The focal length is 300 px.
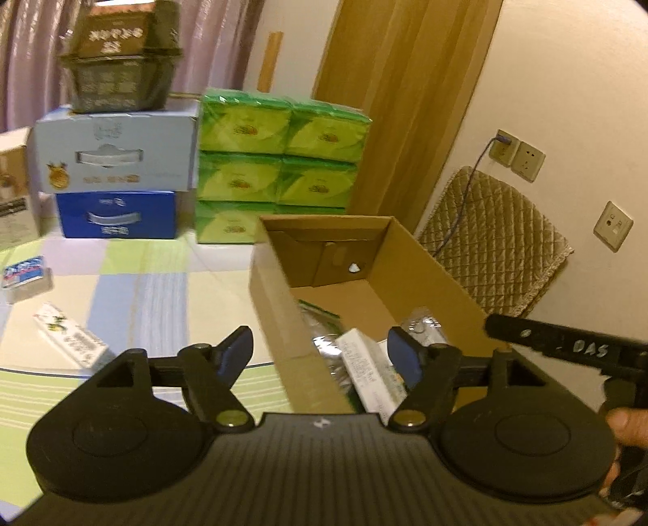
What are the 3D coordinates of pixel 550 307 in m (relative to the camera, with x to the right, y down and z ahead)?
(0.599, 0.129, 0.617)

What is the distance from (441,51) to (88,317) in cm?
96.3

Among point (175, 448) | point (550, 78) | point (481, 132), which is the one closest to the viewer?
point (175, 448)

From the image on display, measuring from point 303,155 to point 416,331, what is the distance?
316 mm

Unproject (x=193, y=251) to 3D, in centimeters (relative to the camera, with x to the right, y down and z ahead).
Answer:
(-21.6, -1.1, 47.8)

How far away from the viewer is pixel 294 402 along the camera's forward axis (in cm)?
30.2

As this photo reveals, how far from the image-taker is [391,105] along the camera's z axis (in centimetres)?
70.2

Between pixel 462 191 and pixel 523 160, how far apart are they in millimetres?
209

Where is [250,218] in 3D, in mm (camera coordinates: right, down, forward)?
(-121, -68, 499)

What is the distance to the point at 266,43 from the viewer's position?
2.793 feet

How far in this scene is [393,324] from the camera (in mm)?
465

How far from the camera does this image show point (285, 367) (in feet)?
1.026

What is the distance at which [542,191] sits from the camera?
622mm

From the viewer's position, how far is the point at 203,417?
6.1 cm

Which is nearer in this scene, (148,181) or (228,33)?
(148,181)

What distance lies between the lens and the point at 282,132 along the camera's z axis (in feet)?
1.399

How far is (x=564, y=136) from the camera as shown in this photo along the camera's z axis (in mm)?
535

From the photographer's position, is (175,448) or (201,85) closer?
(175,448)

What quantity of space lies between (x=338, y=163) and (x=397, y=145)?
394 millimetres

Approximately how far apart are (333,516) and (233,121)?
1.469ft

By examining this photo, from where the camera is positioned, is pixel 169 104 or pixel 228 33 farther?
pixel 228 33

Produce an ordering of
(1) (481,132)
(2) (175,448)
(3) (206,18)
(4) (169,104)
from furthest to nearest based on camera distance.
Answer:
(3) (206,18), (1) (481,132), (4) (169,104), (2) (175,448)

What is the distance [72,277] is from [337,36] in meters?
0.693
